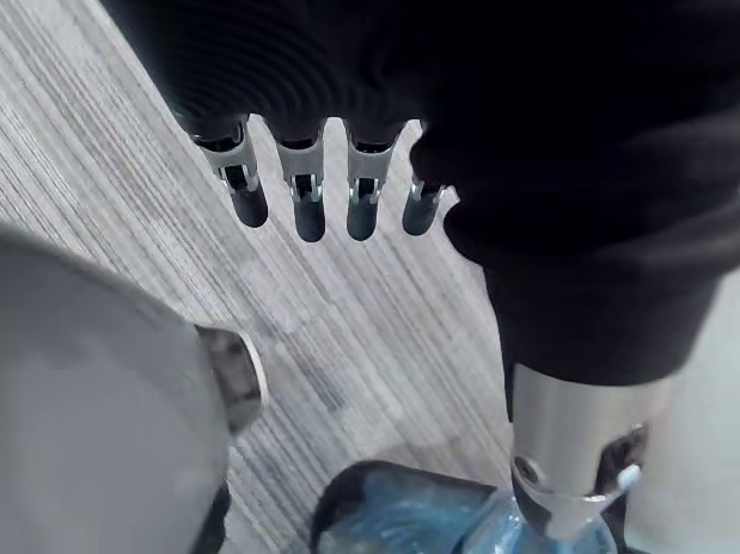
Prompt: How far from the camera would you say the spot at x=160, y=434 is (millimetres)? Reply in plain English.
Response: In camera coordinates, the spot at x=160, y=434 has a depth of 162 millimetres.

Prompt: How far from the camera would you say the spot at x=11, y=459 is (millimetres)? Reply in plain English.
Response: In camera coordinates, the spot at x=11, y=459 has a depth of 120 millimetres.

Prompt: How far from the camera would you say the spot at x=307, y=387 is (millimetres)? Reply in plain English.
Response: In camera coordinates, the spot at x=307, y=387 has a depth of 450 millimetres.

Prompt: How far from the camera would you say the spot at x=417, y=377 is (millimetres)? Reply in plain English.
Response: In camera coordinates, the spot at x=417, y=377 has a depth of 523 millimetres.

